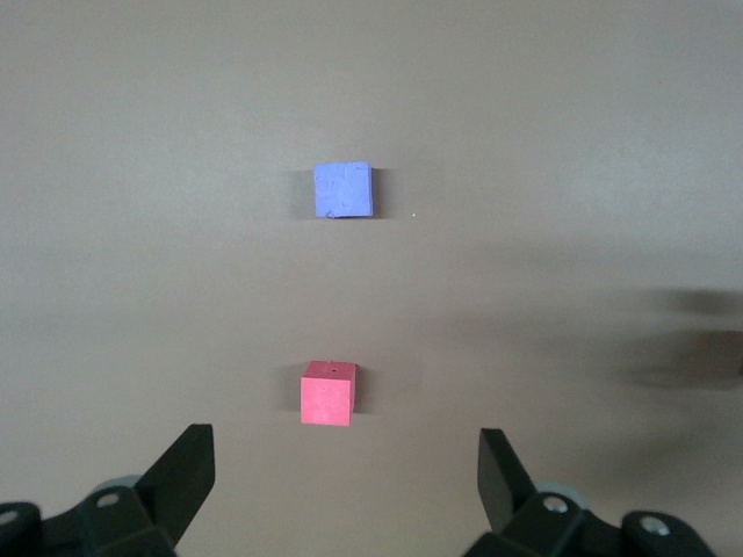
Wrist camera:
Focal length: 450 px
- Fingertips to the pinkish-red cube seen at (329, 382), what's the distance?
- 0.381 m from the fingertips.
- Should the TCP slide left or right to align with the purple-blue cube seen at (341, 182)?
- Left.
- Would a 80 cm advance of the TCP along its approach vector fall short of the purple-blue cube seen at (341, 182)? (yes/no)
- No.
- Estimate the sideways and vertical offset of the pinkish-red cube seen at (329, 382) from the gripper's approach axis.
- The in-plane displacement from the gripper axis to the pinkish-red cube seen at (329, 382) amounts to 0.045 m to the left and 0.089 m down.
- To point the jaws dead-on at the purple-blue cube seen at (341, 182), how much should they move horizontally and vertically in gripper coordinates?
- It's 0.027 m to the left and 0.144 m up in the gripper's frame.
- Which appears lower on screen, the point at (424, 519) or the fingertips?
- In the frame, the point at (424, 519) appears lower than the fingertips.
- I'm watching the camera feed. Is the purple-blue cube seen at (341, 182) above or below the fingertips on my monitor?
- In the shot, the purple-blue cube seen at (341, 182) is above the fingertips.
